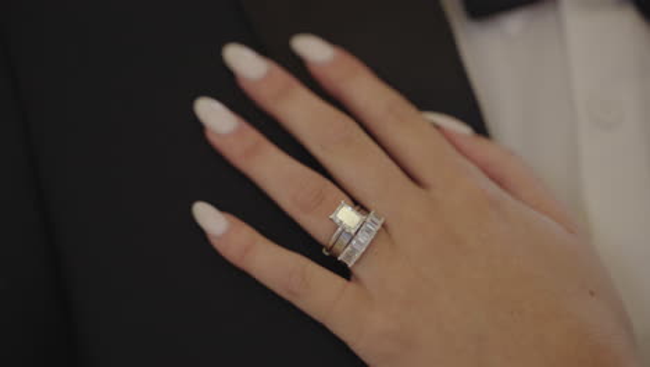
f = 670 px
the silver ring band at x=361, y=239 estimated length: 1.9 cm
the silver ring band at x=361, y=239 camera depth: 21.9 cm
